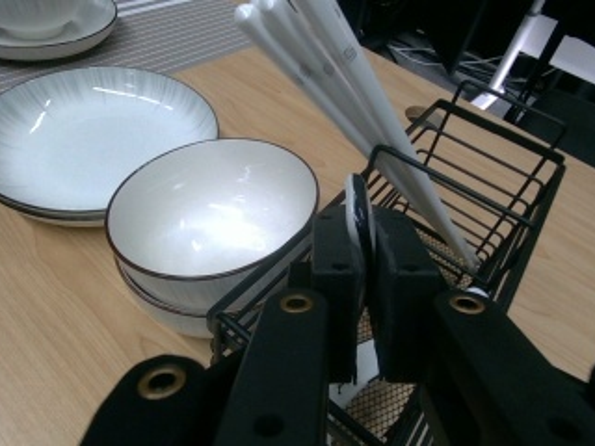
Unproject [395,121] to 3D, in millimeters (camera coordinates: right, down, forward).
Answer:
(41, -43, 168)

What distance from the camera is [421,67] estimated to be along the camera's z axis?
1909 millimetres

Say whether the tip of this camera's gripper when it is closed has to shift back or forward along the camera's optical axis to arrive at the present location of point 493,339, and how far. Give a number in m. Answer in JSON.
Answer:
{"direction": "back", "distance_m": 0.052}

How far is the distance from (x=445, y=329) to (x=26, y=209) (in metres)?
0.29

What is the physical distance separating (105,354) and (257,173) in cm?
14.4

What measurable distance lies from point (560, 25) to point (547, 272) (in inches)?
22.39

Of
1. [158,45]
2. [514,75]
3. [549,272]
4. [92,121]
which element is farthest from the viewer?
[514,75]

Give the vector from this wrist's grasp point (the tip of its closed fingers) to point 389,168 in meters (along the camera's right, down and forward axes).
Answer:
(0.029, -0.032, 0.076)

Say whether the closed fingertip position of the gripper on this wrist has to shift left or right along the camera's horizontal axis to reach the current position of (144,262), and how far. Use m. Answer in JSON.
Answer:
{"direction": "left", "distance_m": 0.098}

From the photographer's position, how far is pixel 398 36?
2019 mm

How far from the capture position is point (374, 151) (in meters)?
0.18

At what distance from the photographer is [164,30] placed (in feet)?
1.74

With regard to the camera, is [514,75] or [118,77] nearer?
[118,77]

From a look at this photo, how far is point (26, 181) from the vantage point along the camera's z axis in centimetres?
31.3

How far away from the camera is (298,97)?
468 mm

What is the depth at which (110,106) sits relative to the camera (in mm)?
381

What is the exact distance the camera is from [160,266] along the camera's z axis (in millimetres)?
237

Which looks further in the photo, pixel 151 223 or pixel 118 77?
pixel 118 77

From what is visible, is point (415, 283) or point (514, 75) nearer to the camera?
point (415, 283)

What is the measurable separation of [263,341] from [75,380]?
228 mm

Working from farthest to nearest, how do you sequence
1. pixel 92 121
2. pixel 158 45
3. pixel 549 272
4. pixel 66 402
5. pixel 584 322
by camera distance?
pixel 158 45 → pixel 92 121 → pixel 549 272 → pixel 584 322 → pixel 66 402

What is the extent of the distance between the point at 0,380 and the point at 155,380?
24.0 centimetres

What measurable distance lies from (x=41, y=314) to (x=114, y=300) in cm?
4.2

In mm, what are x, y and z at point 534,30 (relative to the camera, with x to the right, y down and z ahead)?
(938, -762, 1541)

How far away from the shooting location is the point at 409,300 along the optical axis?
7.4 cm

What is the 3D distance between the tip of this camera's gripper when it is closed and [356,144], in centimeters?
7.7

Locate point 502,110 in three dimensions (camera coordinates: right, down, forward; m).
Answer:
(0.930, -0.509, 1.775)
